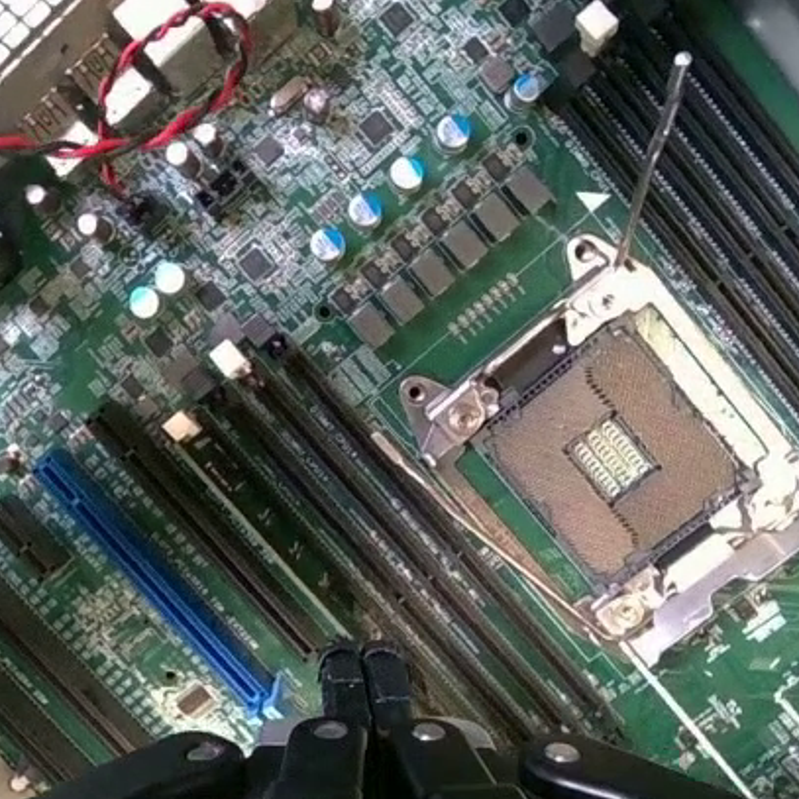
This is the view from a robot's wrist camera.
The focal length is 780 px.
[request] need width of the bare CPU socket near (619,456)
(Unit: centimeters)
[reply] 4.8
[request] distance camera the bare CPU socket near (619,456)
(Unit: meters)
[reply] 0.206
